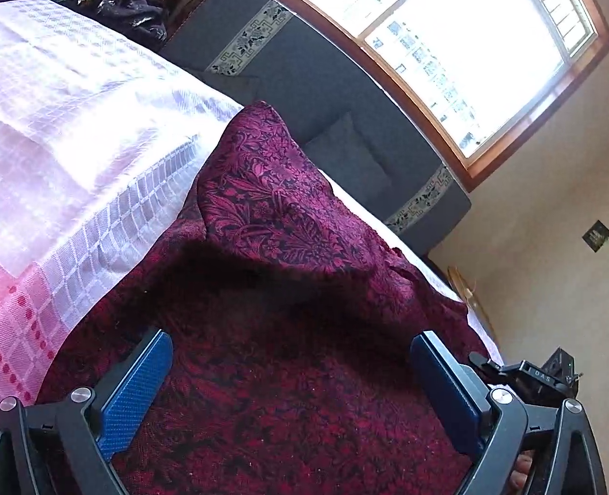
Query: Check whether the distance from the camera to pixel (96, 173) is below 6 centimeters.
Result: nope
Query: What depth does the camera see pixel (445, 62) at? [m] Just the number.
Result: 1.211
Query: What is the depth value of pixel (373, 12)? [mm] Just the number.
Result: 1065
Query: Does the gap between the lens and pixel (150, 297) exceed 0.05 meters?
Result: yep
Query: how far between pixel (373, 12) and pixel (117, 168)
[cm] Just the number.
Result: 148.7
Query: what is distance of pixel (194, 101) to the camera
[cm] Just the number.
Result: 28.5
